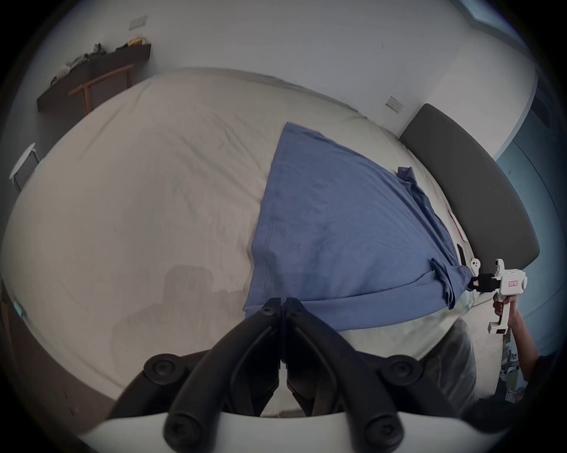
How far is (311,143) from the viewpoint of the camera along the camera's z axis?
1.280 feet

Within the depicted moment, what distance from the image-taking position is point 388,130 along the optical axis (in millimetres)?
1155

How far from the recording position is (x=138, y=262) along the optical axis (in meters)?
0.140

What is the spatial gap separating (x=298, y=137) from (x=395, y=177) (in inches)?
14.26

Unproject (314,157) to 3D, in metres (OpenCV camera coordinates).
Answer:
(0.068, -0.157, 0.353)

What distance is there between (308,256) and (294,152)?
23.5 centimetres

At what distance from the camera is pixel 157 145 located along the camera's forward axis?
230 millimetres

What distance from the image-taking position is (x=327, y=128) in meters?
0.507

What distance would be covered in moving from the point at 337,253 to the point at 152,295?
0.238m

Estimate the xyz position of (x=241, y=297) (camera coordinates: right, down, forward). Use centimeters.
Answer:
(-4.5, 7.5, 16.6)

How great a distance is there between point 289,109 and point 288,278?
0.576 meters

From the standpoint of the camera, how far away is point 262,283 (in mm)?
179

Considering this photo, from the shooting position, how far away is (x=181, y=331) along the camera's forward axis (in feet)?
0.411

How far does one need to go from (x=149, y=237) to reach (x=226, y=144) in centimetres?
21.6

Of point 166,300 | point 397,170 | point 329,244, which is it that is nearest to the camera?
point 166,300

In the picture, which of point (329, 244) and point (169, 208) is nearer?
point (169, 208)

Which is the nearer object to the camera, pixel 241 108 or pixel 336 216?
pixel 336 216

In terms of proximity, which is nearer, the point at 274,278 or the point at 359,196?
the point at 274,278

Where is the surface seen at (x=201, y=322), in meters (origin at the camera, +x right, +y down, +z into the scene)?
(-0.082, 0.096, 0.138)

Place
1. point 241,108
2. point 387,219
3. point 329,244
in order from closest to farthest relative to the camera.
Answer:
point 329,244 → point 387,219 → point 241,108

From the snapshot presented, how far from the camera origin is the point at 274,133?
0.361 meters

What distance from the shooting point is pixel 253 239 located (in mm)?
205

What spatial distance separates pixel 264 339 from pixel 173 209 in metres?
0.193
